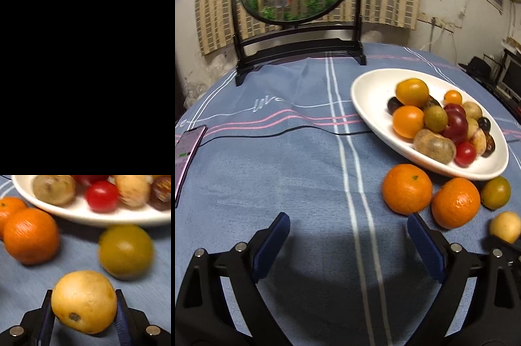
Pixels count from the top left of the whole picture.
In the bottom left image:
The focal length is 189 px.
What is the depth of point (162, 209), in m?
0.161
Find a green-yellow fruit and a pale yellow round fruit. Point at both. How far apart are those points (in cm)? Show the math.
Green-yellow fruit: pixel (125, 251), depth ≈ 12.0 cm
Pale yellow round fruit: pixel (84, 302), depth ≈ 9.6 cm
Difference in the image plane ≈ 3.7 cm
Depth difference = 12.0 − 9.6 = 2.4 cm
Straight-line distance = √(difference in the image plane² + depth difference²) = √(3.7² + 2.4²) = 4.4 cm
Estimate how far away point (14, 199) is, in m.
0.171
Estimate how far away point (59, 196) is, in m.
0.165
